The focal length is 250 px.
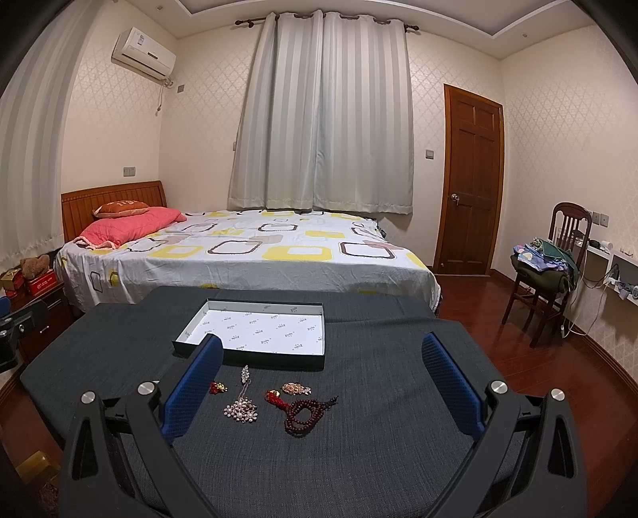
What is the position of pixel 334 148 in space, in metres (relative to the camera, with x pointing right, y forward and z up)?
(0.110, 1.958, 1.047)

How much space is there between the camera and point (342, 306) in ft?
2.386

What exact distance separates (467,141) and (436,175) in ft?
1.843

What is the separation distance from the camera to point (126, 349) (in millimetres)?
422

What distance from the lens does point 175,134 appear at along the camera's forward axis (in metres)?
1.932

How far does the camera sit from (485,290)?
207.6 cm

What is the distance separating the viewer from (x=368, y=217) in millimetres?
2224

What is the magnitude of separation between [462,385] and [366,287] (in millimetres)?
786

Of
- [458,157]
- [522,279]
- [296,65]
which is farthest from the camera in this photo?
[458,157]

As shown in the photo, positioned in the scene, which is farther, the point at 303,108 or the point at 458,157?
the point at 458,157

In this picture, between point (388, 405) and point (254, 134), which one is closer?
point (388, 405)

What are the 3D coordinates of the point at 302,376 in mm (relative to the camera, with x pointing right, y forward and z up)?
(-37, 430, -205)

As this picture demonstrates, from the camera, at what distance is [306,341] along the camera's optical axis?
21.11 inches

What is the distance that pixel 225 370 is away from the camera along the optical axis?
0.427 metres

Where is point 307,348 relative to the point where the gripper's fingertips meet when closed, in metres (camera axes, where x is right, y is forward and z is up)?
(-0.033, 0.381, -0.138)

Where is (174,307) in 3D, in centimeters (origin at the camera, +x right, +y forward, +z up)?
(-44.4, 63.6, -12.0)

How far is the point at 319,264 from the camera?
0.838m

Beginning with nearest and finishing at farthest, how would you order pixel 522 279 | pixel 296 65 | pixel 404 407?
1. pixel 404 407
2. pixel 522 279
3. pixel 296 65

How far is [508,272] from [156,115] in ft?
13.811

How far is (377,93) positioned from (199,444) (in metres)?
2.511

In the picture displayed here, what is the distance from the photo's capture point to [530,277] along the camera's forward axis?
1.124m

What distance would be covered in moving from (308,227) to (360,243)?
1.552 ft

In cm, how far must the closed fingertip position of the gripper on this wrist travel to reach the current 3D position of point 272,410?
30.8

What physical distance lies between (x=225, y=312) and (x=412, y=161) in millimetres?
2097

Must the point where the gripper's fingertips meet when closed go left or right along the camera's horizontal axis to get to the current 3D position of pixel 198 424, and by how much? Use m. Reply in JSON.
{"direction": "left", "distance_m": 0.199}

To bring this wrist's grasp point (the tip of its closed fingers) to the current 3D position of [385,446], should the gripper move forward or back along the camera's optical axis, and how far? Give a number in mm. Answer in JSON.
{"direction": "forward", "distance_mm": 154}

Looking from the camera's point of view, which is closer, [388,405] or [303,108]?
[388,405]
